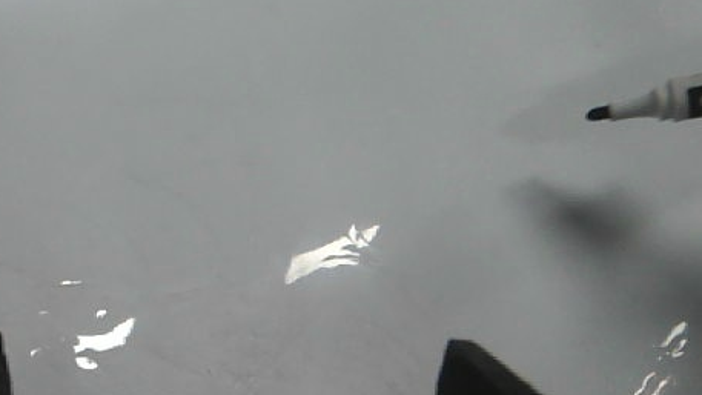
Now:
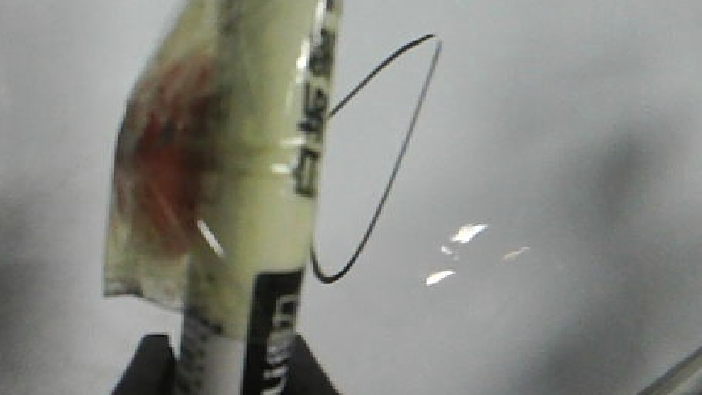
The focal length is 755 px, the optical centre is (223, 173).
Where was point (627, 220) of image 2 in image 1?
out of view
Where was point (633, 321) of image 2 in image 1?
out of view
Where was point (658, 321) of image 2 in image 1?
out of view
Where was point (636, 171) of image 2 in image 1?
out of view
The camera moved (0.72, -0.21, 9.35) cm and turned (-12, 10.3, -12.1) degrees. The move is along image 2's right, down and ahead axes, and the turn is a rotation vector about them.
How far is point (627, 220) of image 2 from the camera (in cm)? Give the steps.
Same point in image 1: out of view, so can't triangulate
Depth ≈ 30.7 cm
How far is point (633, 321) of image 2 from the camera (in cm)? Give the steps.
Same point in image 1: out of view, so can't triangulate
Depth ≈ 31.9 cm
